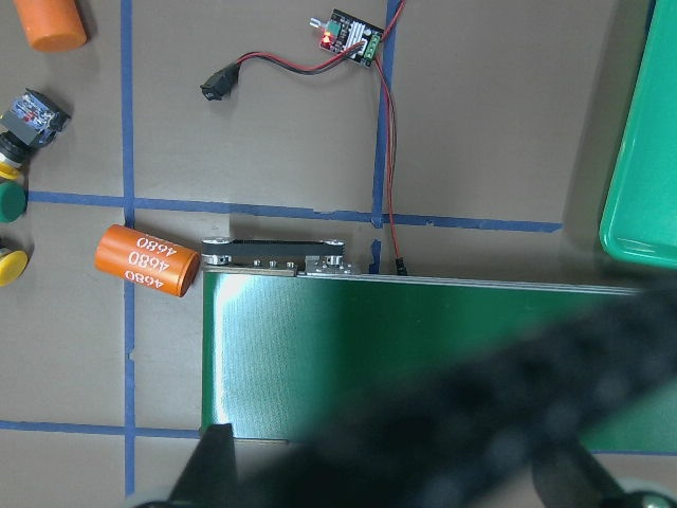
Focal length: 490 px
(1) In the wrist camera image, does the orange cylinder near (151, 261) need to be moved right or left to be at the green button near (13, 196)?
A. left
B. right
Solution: A. left
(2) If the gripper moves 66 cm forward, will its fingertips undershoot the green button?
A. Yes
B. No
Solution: B. No
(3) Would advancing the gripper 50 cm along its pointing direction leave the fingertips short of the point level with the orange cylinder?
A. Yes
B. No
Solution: B. No
